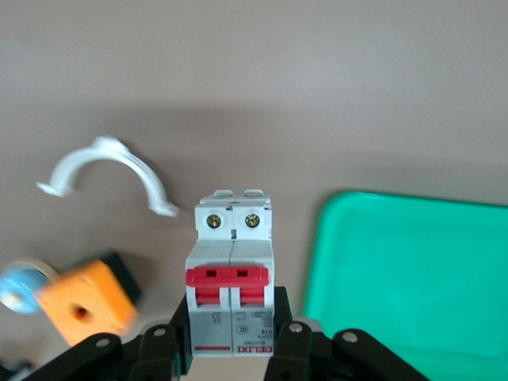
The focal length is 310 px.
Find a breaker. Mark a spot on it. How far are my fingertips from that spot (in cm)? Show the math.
Where the fingertips would meet: at (235, 303), depth ≈ 16.4 cm
Breaker: at (230, 269), depth ≈ 12.9 cm
Forward = object depth − fingertip depth = 12.9 − 16.4 = -3.5 cm
Right of the fingertips ≈ 0.0 cm
Down from the fingertips ≈ -2.7 cm
Straight-line distance = √(forward² + right² + down²) = √((-3.5)² + 0.0² + (-2.7)²) = 4.4 cm
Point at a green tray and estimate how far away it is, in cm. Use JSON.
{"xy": [409, 270], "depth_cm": 38.1}
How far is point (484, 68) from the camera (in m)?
0.31
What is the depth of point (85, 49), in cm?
31.7
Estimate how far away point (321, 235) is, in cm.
34.4
